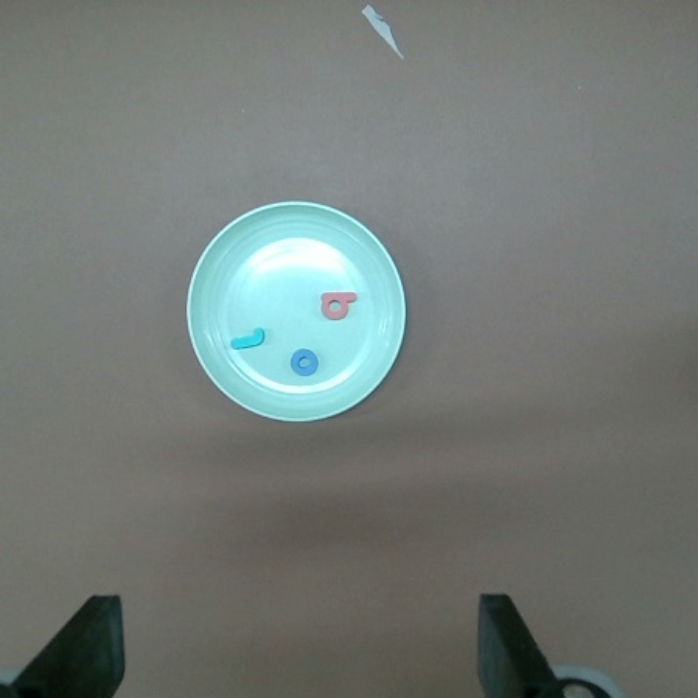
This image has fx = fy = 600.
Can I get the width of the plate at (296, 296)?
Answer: Roughly 19.7 centimetres
